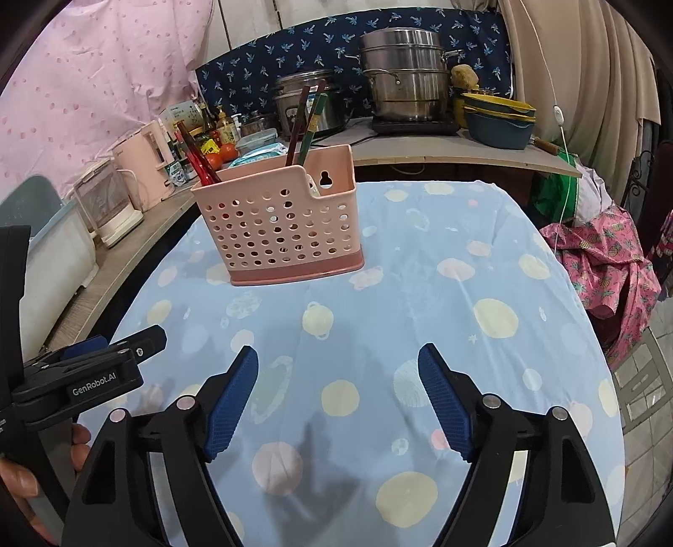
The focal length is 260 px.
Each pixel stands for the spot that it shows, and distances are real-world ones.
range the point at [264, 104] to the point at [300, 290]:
115.4 cm
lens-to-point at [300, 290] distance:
31.4 cm
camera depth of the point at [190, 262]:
39.8 cm
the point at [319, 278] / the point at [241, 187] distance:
14.5 cm
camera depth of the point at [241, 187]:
24.6 cm
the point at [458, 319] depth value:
24.8 cm
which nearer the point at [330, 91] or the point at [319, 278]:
the point at [319, 278]
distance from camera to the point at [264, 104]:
100.7 cm
